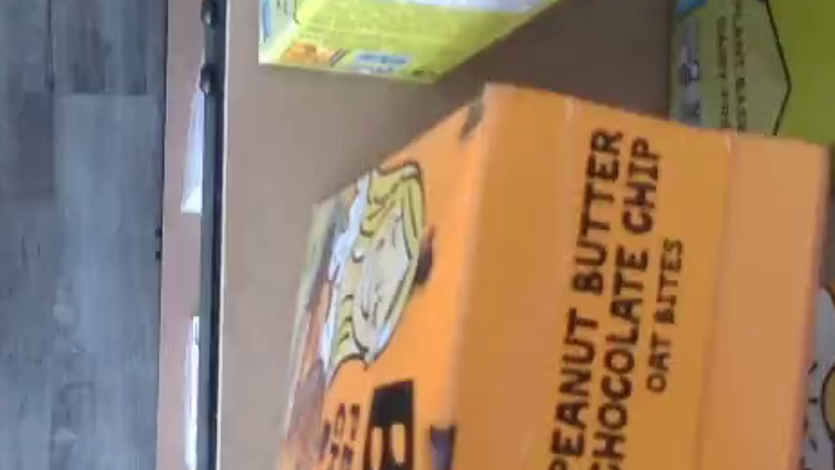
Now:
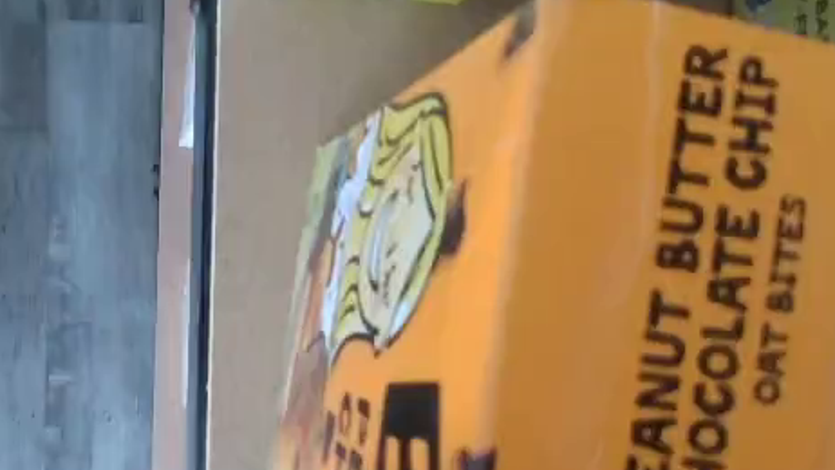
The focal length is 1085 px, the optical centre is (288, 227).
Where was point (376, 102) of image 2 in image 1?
[365, 167]
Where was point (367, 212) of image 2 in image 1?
[359, 258]
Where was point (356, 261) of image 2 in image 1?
[351, 297]
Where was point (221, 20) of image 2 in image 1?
[227, 98]
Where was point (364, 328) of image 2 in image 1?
[356, 349]
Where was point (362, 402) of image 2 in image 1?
[354, 406]
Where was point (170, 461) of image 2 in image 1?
out of view
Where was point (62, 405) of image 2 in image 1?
[66, 464]
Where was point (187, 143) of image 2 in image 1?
[190, 207]
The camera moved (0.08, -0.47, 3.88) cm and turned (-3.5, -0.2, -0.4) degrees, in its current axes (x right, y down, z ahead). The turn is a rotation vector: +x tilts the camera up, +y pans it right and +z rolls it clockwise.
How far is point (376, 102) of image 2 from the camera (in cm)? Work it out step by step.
Match in image 1: (365, 167)
Lens distortion: small
Corrected for the turn = (365, 167) rotated by (3.5, 0.2, 0.4) degrees = (370, 101)
Parallax in x = 370 - 376 = -6 px, too small to triangulate
Depth: about 25.9 cm
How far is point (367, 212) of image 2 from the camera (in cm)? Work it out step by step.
Match in image 1: (359, 258)
Lens distortion: small
Corrected for the turn = (359, 258) rotated by (3.5, 0.2, 0.4) degrees = (363, 192)
Parallax in y = 192 - 212 = -20 px
Pixels from centre = 192 - 227 = -35 px
Depth = (focal length * move down - pixels from centre * move ahead) / parallax = (1085 * (-0.47) - (-35) * 3.88) / (-20) = (-509.95 - (-135.8)) / (-20) = -374.15 / (-20) = 18.7 cm
